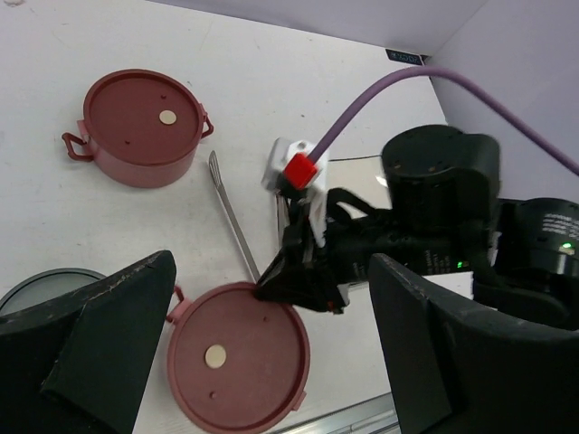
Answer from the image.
On which side, left or right, of the fingers is the lid near [240, 348]?
To line up with the lid near [240, 348], the gripper must shift left.
the looped handle near [69, 137] less than 29cm from the end effector fingertips
No.
The lid near [240, 348] — depth? Round it.
The camera is separated from the lid near [240, 348] by 36cm.
